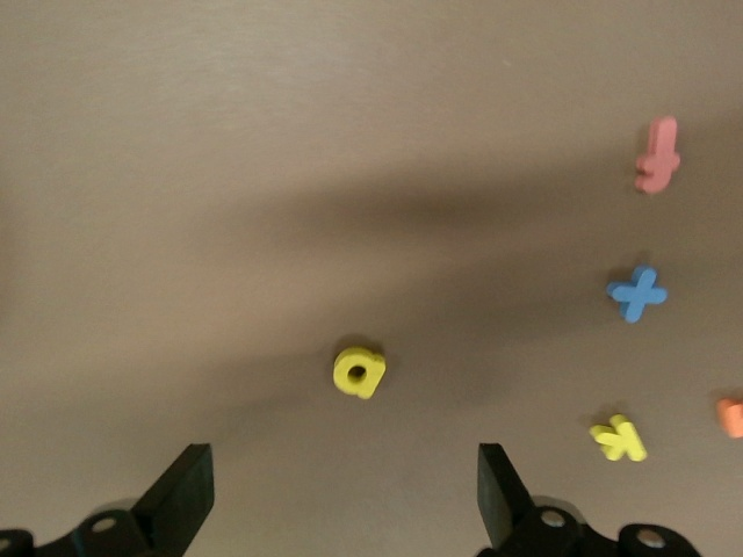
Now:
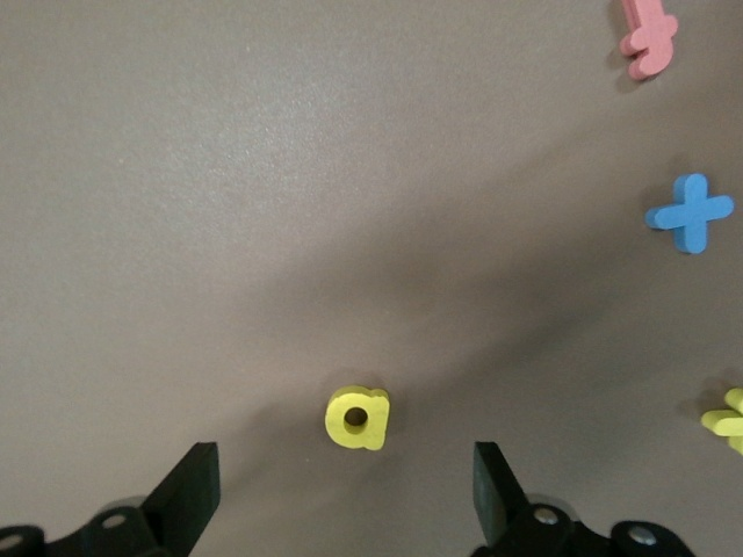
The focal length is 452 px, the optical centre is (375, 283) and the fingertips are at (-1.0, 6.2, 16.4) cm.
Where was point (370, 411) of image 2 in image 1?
[370, 370]
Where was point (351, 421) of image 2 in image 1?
[352, 373]
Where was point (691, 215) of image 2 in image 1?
[637, 295]
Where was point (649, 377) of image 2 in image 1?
[568, 394]
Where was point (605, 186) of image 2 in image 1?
[588, 257]
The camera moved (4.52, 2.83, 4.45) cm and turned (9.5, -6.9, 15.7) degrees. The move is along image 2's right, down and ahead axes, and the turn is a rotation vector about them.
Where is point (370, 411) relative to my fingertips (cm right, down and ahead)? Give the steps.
Same point in image 1: (370, 370)
Lens distortion: small
With the camera's turn undone = (370, 370) rotated by (-9.5, 6.9, -15.7) degrees = (461, 442)
Shift in x = 461 - 370 = 91 px
Pixels from centre = 461 - 375 = 86 px
Depth = (focal length * move right - pixels from centre * move ahead) / shift = (452 * 4.52 - 86 * 4.45) / 91 = (2043.04 - 382.7) / 91 = 1660.34 / 91 = 18.2 cm
Right of the camera = (x - centre x) * depth / focal length = (370 - 375) * 18.2 / 452 = -0.2 cm
Down from the camera = (y - centre y) * depth / focal length = (411 - 283) * 18.2 / 452 = 5.2 cm
Offset = (right, down, depth) - fingertips = (-0.2, 5.2, 18.2) - (-1.0, 6.2, 16.4) = (0.8, -1.0, 1.8) cm
Between the fingers? no
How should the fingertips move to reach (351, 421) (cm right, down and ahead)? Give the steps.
Same point in image 1: (352, 373)
Lens distortion: small
With the camera's turn undone = (352, 373) rotated by (-9.5, 6.9, -15.7) degrees = (443, 450)
Shift in x = 443 - 351 = 92 px
Pixels from centre = 443 - 375 = 68 px
Depth = (focal length * move right - pixels from centre * move ahead) / shift = (452 * 4.52 - 68 * 4.45) / 92 = (2043.04 - 302.6) / 92 = 1740.44 / 92 = 18.9 cm
Right of the camera = (x - centre x) * depth / focal length = (351 - 375) * 18.9 / 452 = -1.0 cm
Down from the camera = (y - centre y) * depth / focal length = (421 - 283) * 18.9 / 452 = 5.8 cm
Offset = (right, down, depth) - fingertips = (-1.0, 5.8, 18.9) - (-1.0, 6.2, 16.4) = (0.0, -0.4, 2.5) cm
Between the fingers? no
